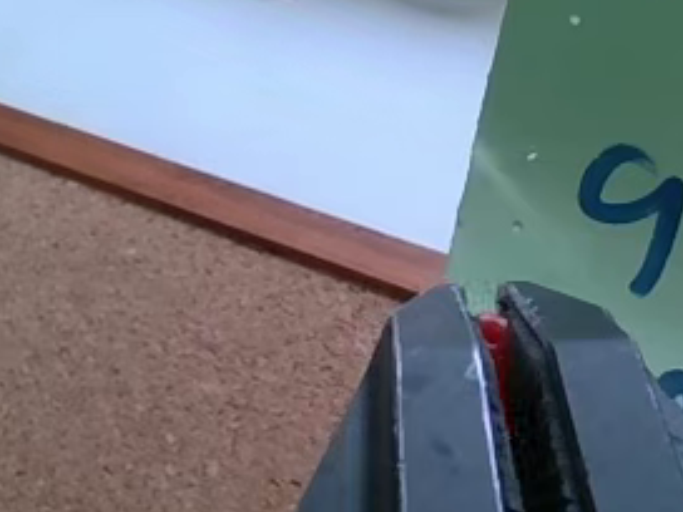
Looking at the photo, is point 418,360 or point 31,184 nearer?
point 418,360

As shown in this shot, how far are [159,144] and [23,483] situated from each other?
14.6 centimetres

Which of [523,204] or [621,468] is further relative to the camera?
[523,204]

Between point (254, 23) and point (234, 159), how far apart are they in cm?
10.5

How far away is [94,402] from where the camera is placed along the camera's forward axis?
0.730 feet

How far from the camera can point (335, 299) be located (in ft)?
0.81

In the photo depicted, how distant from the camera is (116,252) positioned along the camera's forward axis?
0.874ft

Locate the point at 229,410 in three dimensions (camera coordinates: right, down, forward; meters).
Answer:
(-0.025, 0.034, 0.219)

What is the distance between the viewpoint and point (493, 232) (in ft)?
0.50

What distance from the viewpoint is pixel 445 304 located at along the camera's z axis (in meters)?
0.09

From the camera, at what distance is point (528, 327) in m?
0.08

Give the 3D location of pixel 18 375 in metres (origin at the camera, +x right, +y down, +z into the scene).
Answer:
(-0.075, 0.028, 0.230)

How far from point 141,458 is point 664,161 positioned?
125 mm

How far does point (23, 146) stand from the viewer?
307 mm

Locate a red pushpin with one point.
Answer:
[493,342]

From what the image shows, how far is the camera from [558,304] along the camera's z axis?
0.289 feet

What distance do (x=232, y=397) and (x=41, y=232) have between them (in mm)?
88

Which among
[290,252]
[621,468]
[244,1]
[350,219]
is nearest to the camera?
[621,468]
